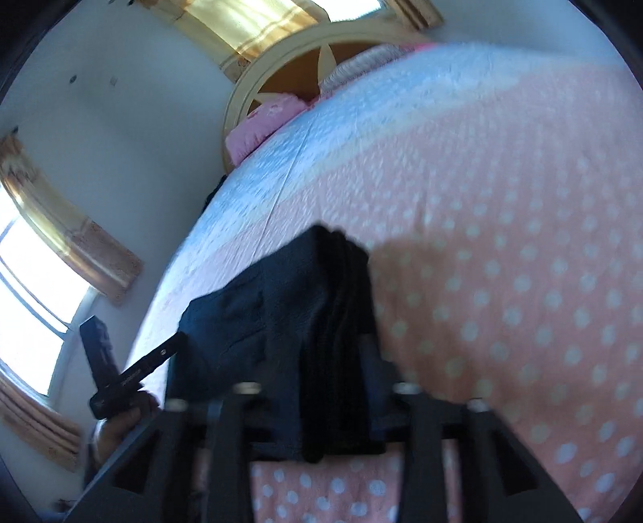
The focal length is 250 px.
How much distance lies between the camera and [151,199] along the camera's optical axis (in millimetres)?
1576

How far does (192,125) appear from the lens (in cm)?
151.3

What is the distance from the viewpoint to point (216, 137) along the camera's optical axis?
1616 millimetres

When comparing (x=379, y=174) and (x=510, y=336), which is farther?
(x=379, y=174)

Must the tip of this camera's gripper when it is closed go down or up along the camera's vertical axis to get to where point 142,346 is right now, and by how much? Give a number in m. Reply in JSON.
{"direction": "down", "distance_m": 0.199}

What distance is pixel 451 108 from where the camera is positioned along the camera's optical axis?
0.900 ft

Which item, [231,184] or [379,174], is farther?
[231,184]

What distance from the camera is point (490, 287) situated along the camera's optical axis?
112 mm

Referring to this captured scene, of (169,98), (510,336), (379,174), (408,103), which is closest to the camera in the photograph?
(510,336)

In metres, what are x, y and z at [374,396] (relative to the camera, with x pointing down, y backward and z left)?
(0.040, -0.072, -0.017)

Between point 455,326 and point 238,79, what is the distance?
6.411 feet

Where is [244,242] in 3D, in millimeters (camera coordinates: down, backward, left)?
(-61, -455, 153)

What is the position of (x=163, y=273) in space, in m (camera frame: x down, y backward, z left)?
(-0.007, -1.491, 1.149)

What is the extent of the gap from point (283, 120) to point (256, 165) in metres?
0.479

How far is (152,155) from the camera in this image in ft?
5.414

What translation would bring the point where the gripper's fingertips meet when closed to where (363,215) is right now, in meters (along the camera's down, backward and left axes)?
(-0.098, -0.122, -0.040)

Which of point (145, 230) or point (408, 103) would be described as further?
point (145, 230)

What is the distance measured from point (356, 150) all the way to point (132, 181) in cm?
200.9

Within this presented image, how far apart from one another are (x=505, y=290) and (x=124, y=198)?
212.3 cm

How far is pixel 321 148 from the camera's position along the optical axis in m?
0.507

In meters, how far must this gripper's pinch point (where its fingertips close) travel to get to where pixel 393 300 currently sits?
0.054

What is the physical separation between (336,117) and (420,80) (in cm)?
28.3

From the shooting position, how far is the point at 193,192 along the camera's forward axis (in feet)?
6.555

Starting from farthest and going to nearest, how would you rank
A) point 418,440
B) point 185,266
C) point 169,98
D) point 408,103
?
point 169,98 > point 185,266 > point 408,103 > point 418,440

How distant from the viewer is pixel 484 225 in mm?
137

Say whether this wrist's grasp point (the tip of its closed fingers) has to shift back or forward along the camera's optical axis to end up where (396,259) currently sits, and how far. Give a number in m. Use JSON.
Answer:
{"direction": "forward", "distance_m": 0.045}

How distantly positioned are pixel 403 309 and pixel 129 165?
232.6 cm
